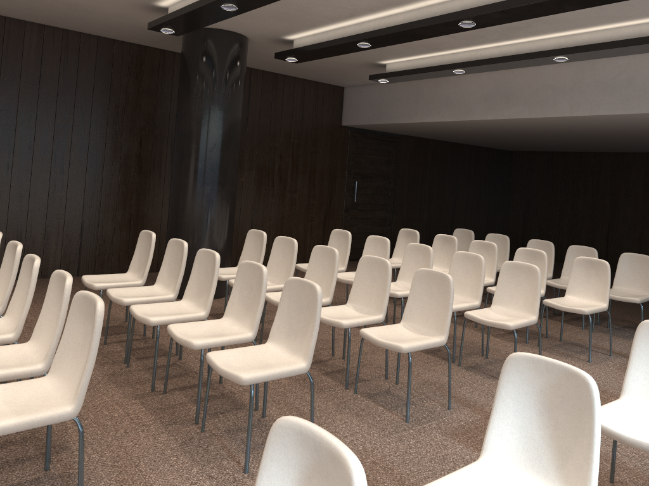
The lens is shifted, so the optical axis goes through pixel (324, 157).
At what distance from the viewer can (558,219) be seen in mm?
12367

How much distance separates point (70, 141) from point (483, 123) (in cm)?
564

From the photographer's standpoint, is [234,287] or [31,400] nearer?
[31,400]

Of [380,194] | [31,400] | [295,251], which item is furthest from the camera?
[380,194]

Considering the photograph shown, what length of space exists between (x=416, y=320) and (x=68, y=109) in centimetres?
527

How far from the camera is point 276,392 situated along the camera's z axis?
385 cm

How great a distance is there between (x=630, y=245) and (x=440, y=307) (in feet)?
29.5

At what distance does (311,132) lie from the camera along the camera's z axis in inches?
376

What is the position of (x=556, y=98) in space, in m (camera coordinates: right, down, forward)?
(2.86, -0.73, 6.86)

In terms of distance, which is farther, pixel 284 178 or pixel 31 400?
pixel 284 178

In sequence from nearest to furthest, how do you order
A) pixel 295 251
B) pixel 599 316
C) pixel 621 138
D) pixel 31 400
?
pixel 31 400 → pixel 295 251 → pixel 599 316 → pixel 621 138

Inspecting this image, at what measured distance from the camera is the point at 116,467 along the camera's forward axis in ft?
9.06

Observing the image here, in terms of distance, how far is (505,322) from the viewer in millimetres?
4385

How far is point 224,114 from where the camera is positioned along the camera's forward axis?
6.51m

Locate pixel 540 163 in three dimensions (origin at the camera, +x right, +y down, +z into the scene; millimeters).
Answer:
(4976, 144, 12809)

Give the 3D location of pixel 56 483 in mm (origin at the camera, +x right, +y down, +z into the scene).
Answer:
(-1252, 1526, 2597)

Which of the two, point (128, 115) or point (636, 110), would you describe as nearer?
point (636, 110)

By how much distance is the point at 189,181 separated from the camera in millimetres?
6409

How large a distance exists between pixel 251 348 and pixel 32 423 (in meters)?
1.31

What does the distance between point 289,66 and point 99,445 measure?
622 centimetres

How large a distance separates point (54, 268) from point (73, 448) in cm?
459

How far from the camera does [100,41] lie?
7.31m

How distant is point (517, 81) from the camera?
7297mm
